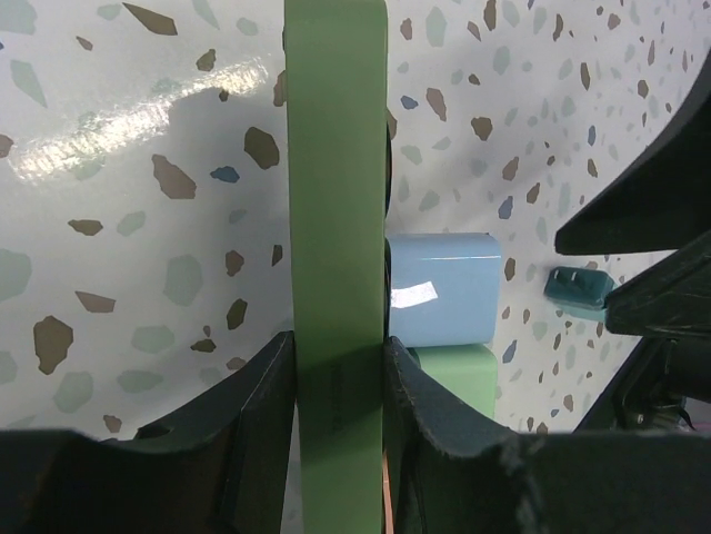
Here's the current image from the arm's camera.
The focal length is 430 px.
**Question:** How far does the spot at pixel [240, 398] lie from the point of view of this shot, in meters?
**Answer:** 0.089

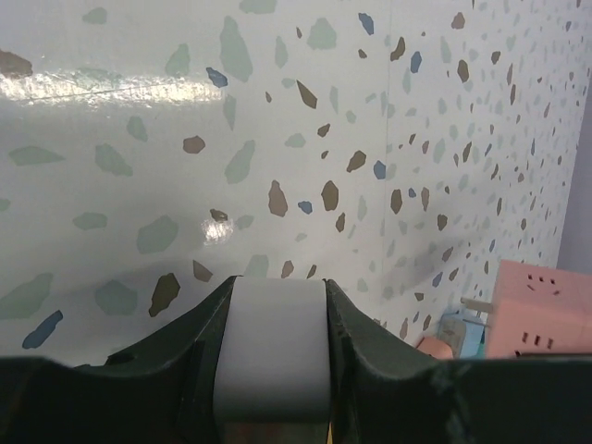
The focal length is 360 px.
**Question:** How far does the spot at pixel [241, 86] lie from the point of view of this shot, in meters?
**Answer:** 0.169

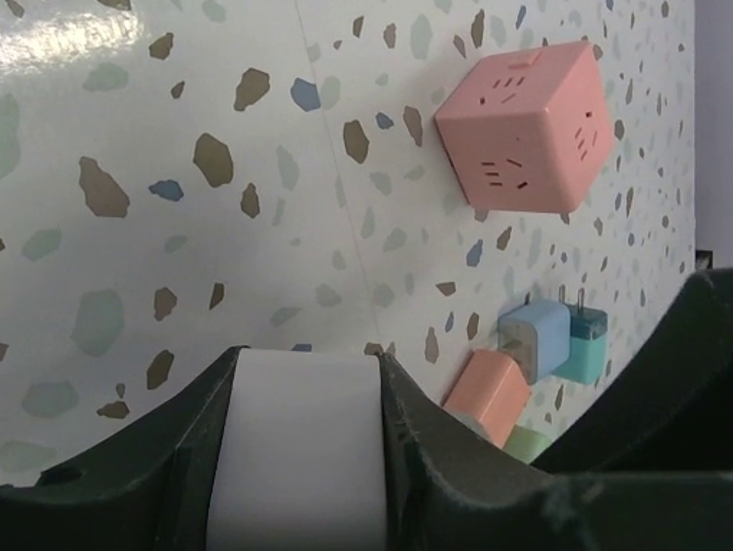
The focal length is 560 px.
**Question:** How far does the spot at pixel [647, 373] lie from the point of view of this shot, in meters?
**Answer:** 0.128

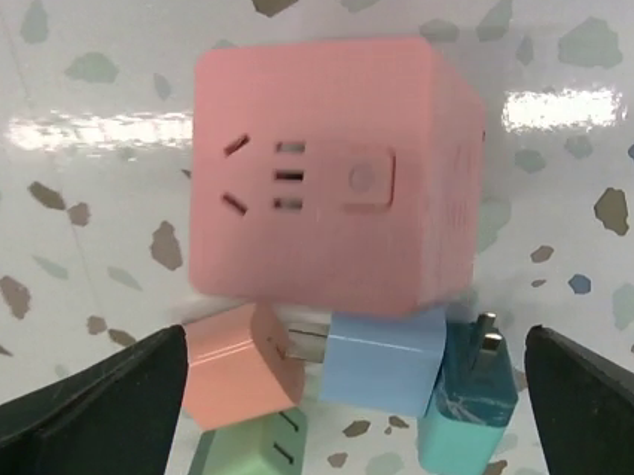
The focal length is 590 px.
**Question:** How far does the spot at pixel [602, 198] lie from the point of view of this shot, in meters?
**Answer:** 0.198

